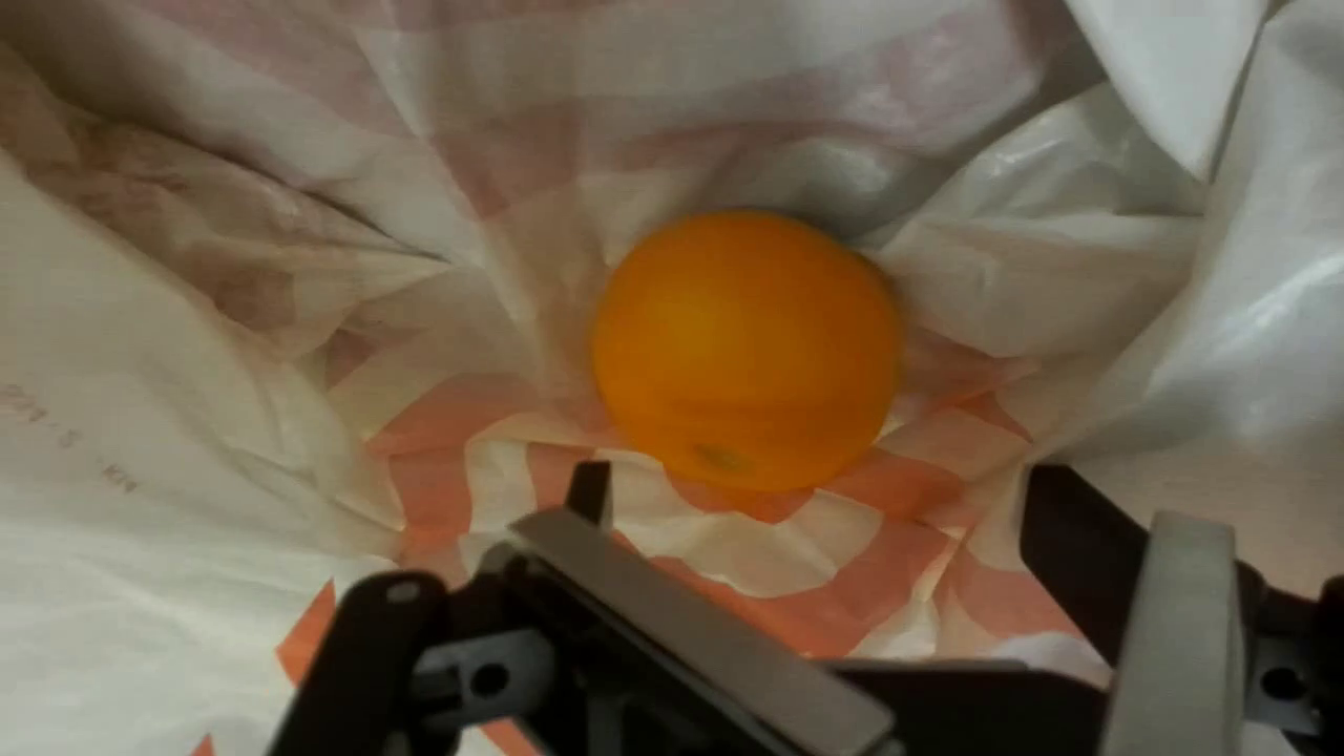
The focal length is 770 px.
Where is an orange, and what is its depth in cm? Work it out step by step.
Location: (744, 348)
Endpoints: (606, 287), (884, 420)
Apparent size = sqrt((884 - 606)**2 + (420 - 287)**2) = 308 px
Actual size ~ 8.1 cm
Depth = focal length * actual size / apparent size = 770 * 8.1 / 308 = 20.2 cm
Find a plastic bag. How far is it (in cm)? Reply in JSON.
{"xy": [1101, 274], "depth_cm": 17.1}
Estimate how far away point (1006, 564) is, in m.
0.19
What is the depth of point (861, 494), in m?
0.25
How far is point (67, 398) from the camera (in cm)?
14.6
